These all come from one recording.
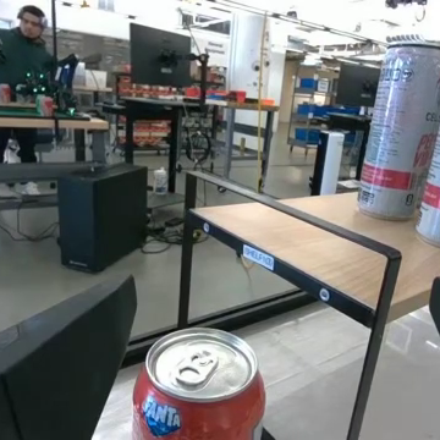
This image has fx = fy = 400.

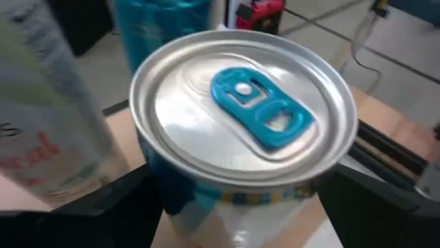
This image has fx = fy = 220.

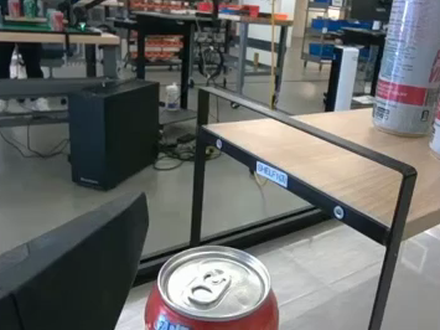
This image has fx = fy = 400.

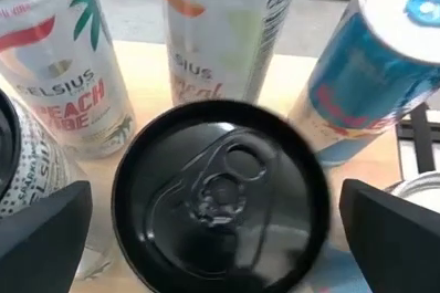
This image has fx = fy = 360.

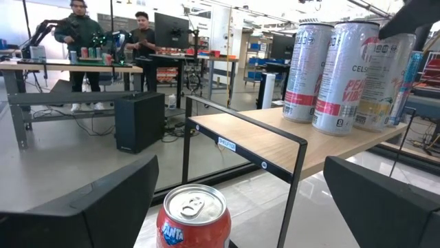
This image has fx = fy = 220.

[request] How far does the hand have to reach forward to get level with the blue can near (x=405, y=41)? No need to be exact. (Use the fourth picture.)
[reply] 0.04 metres
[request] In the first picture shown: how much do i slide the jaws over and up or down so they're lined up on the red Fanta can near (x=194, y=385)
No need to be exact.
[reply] 0.03 metres left / 0.07 metres down
